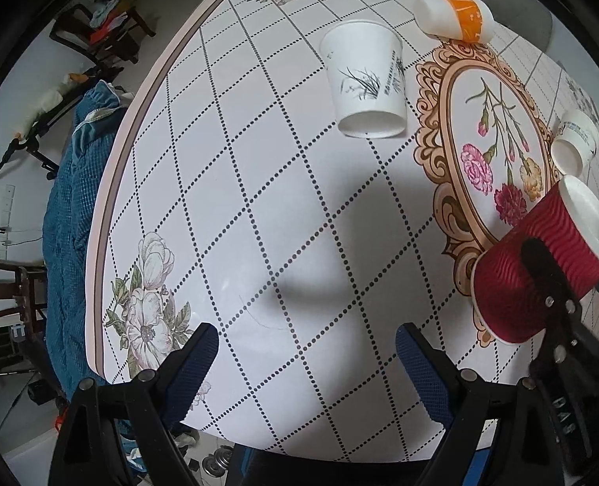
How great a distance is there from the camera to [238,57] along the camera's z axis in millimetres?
209

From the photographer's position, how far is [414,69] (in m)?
0.185

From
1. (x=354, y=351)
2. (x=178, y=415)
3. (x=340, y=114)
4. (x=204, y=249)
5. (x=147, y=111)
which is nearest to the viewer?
(x=178, y=415)

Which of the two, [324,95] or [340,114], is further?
[324,95]

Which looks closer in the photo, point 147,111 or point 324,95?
point 324,95

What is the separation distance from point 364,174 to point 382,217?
0.123 ft

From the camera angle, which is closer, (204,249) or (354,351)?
(354,351)

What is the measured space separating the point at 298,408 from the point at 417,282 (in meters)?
0.148

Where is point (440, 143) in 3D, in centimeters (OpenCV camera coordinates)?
(12.6, -9.2, 17.8)

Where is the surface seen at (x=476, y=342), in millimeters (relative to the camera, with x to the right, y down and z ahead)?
(159, 87, 161)

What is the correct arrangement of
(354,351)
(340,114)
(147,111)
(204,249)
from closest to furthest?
(340,114)
(354,351)
(204,249)
(147,111)

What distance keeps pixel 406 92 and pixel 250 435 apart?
367mm

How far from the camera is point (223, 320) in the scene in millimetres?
189

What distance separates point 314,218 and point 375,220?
48 mm

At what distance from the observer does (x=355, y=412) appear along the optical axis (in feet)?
0.555

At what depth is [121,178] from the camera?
0.216m

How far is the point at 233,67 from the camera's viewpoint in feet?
0.684

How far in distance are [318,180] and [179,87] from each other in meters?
0.210

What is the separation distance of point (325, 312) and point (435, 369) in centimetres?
11.6

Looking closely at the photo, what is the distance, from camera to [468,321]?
16.4 cm

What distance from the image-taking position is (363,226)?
0.181 m

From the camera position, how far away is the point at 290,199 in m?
0.190

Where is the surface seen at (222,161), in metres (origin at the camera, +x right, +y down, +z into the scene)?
(-0.069, -0.073, 0.200)
